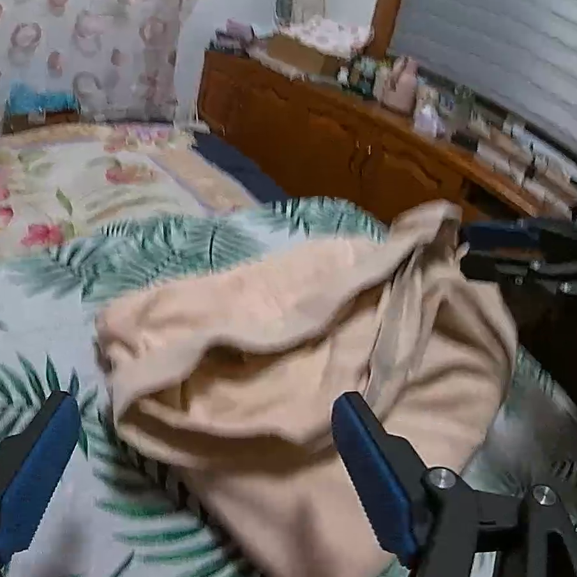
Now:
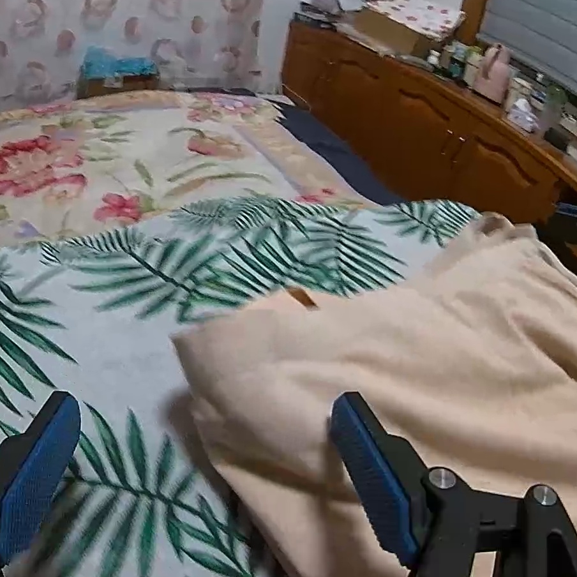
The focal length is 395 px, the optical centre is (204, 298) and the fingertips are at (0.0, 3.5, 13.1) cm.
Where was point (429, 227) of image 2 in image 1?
[299, 222]
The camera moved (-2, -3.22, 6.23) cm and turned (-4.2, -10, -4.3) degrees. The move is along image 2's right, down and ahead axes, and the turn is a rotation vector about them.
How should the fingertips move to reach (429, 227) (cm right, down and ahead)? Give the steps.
Same point in image 1: (299, 222)
Lens distortion: too large to triangulate
Estimated depth: about 26.6 cm
Right of the camera: about 17.4 cm
Down from the camera: about -5.5 cm
Offset = (right, down, depth) - fingertips = (17.4, -5.5, 26.6) - (0.0, 3.5, 13.1) = (17.4, -9.0, 13.5) cm
Between the fingers? no
